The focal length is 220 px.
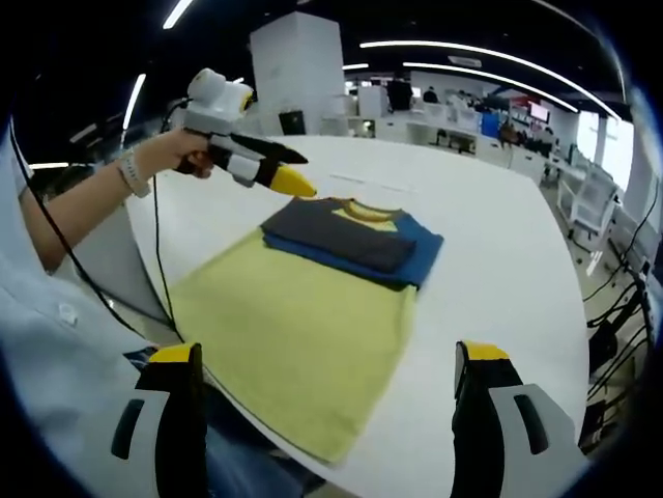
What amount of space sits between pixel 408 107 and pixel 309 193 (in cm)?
453.9

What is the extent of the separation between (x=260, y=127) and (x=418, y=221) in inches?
87.48

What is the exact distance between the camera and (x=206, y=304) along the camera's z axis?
0.982ft

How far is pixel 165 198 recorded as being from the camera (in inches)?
29.54

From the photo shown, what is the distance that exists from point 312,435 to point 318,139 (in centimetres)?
134.2

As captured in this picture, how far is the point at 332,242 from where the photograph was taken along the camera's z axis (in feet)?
1.277

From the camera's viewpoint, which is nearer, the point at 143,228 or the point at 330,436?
the point at 330,436

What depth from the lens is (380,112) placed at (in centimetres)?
213.7

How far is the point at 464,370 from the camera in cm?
7.3

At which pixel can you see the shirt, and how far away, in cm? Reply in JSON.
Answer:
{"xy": [311, 301], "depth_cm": 29.6}

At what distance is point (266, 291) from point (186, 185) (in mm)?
848

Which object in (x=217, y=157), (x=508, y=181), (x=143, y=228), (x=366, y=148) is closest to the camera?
(x=217, y=157)

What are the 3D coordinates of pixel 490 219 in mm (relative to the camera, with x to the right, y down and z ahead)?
(388, -72, 417)

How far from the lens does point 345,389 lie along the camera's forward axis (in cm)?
19.6

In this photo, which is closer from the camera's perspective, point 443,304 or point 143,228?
point 443,304

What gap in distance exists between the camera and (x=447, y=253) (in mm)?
345

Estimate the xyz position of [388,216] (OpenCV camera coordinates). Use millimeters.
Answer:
(127, -70, 444)

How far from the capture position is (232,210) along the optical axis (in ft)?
1.796
